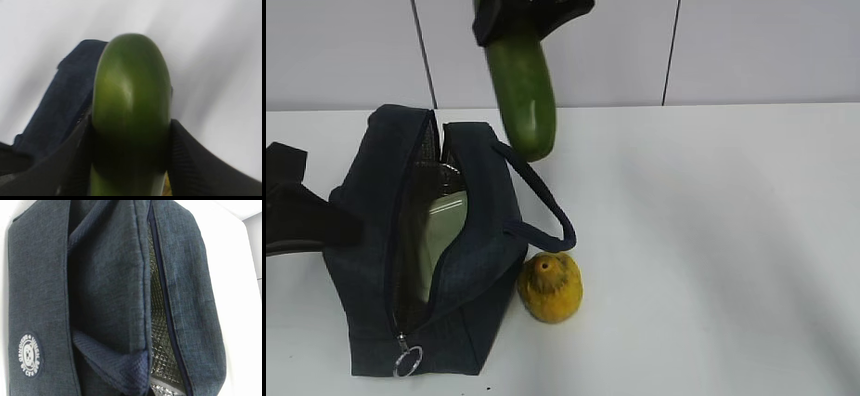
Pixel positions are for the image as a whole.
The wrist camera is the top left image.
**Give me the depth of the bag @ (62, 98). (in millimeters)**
~240 mm

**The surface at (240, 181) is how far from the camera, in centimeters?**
~6.2 cm

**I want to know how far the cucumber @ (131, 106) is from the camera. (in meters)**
~0.091 m

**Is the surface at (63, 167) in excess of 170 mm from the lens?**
No

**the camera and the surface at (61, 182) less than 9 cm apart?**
Yes

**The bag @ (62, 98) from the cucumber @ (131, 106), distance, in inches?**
~6.7 in

